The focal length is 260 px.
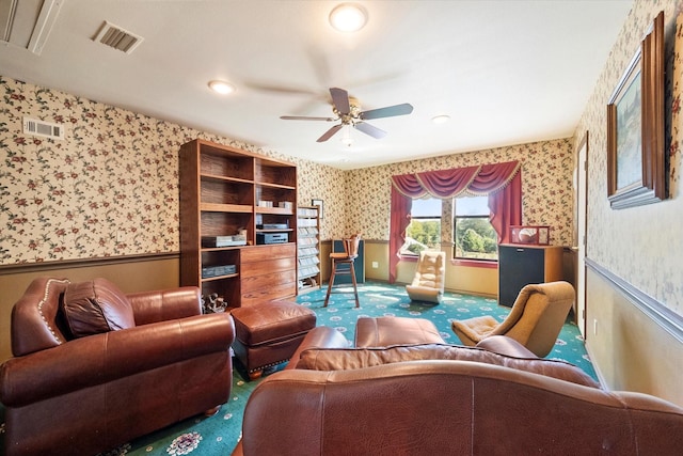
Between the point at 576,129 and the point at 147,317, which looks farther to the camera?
the point at 576,129

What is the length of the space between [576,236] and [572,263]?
1.57 feet

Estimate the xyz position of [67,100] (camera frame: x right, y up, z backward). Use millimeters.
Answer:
(-2536, 1177, -2439)

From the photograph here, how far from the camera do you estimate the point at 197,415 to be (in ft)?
5.55

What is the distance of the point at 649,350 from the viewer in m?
1.23

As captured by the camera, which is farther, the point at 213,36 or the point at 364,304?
the point at 364,304

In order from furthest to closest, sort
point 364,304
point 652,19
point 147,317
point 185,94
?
point 364,304, point 185,94, point 147,317, point 652,19

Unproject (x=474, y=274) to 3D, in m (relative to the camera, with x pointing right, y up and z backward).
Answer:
(2.24, -0.79, -4.43)

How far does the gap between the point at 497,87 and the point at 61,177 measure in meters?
4.03

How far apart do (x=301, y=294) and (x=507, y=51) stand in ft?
13.2

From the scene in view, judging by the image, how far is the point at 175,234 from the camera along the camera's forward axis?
3191 mm

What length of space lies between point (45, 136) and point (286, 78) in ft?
7.28

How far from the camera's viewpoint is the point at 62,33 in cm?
166

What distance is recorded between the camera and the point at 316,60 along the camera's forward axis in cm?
193

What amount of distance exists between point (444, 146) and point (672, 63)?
10.3ft

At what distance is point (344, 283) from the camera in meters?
5.09

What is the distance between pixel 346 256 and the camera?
12.8 feet

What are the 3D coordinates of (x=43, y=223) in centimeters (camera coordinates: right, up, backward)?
(-265, 4, -234)

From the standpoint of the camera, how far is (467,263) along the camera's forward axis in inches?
177

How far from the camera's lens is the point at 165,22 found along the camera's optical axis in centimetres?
158

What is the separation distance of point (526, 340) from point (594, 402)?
1419 mm

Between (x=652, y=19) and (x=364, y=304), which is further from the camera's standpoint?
(x=364, y=304)

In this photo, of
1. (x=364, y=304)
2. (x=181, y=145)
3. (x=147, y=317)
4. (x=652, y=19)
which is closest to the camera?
(x=652, y=19)
